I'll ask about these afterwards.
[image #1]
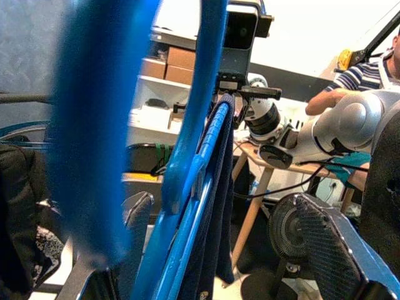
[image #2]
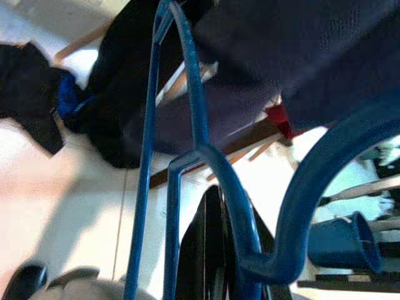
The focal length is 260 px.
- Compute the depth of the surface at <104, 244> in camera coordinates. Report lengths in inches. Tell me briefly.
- The depth of the surface at <104, 244> is 26.3 inches.
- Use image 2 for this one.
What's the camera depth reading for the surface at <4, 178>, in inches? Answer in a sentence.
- By my estimate, the surface at <4, 178> is 23.4 inches from the camera.
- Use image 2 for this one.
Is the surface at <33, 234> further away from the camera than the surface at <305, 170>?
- yes
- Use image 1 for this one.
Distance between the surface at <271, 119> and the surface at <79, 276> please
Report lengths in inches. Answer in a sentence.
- Between the surface at <271, 119> and the surface at <79, 276>, the distance is 14.6 inches.
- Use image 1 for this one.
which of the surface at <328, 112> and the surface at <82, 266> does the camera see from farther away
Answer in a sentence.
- For the surface at <328, 112> versus the surface at <82, 266>, the deeper object is the surface at <328, 112>.
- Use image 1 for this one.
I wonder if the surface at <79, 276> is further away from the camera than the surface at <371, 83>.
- no
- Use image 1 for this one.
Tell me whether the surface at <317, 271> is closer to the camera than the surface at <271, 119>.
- yes
